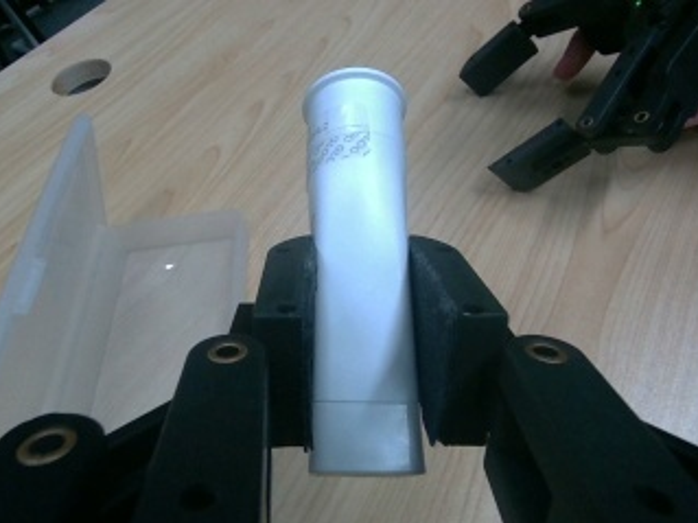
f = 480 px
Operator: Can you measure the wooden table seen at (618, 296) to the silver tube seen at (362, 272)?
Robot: Approx. 16.2 cm
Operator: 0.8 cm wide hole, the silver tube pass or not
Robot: No
